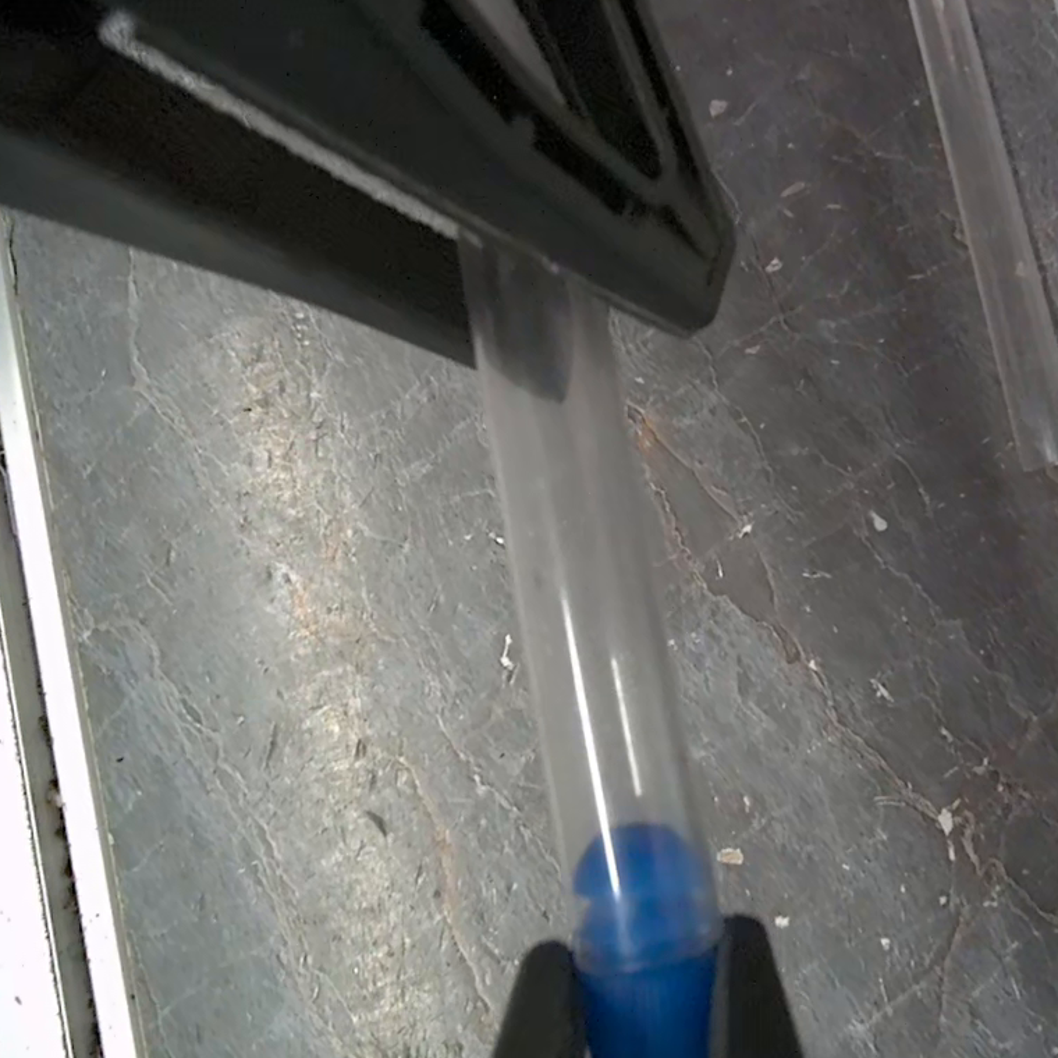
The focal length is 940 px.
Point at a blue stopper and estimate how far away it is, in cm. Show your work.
Pixel: (646, 1029)
Opposite edges: (577, 973), (714, 959)
Size in the image = √((714 - 577)² + (973 - 959)²) = 138 px
True size ≈ 1.2 cm
Depth = focal length · true size / size in the image = 940 · 1.2 / 138 = 8.2 cm
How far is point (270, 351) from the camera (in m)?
0.266
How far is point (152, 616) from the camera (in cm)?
25.8
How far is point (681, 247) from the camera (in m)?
0.105
